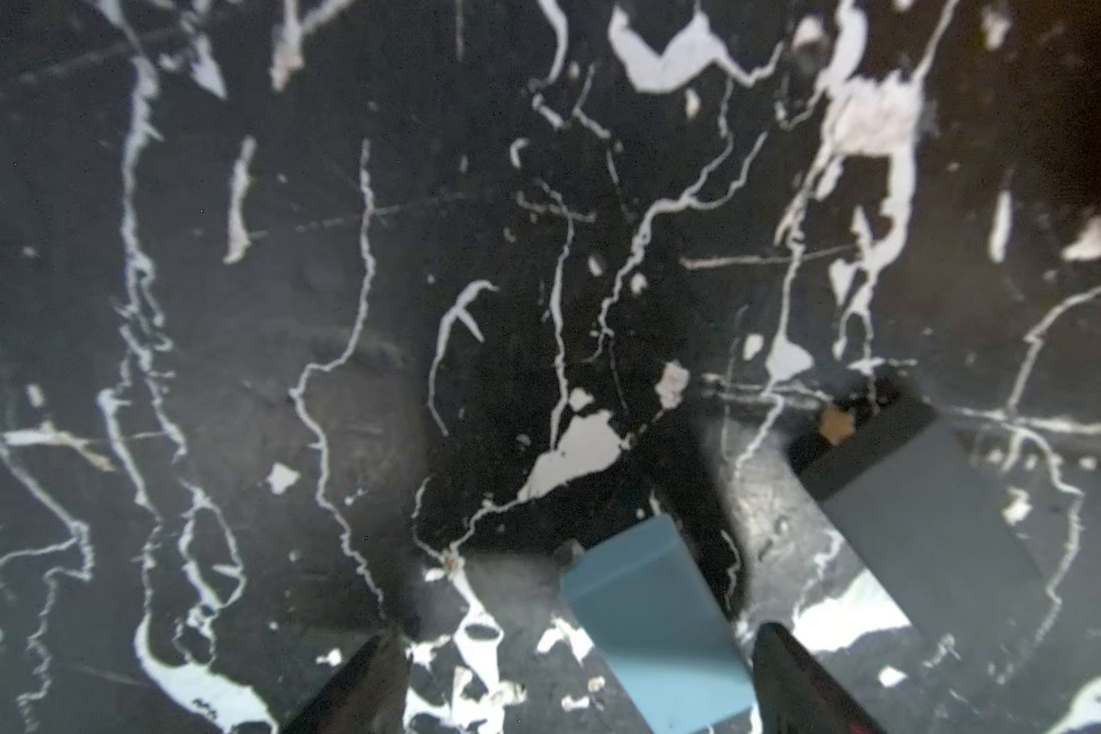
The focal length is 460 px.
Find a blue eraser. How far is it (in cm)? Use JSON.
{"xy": [637, 593], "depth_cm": 8.7}
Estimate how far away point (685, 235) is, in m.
0.08
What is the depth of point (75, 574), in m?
0.09
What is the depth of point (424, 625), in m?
0.10
